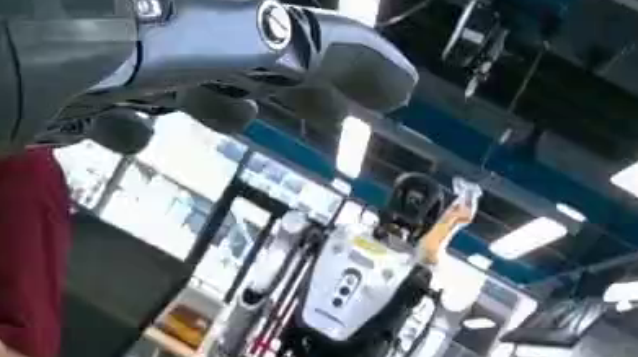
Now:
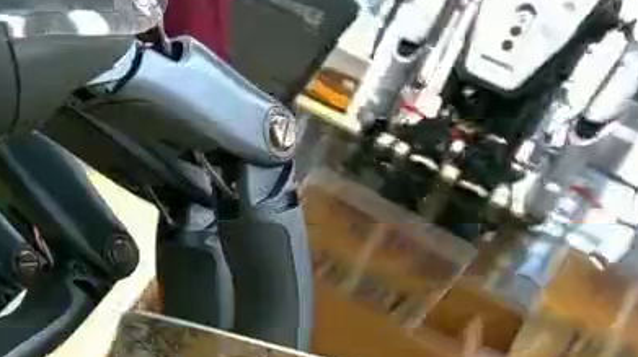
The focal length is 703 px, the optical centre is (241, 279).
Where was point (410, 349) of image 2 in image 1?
out of view
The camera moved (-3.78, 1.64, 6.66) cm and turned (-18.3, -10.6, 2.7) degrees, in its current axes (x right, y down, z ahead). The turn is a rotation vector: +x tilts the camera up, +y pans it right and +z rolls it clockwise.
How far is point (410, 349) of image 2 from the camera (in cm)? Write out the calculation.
Same point in image 1: out of view, so can't triangulate
Depth ≈ 21.1 cm
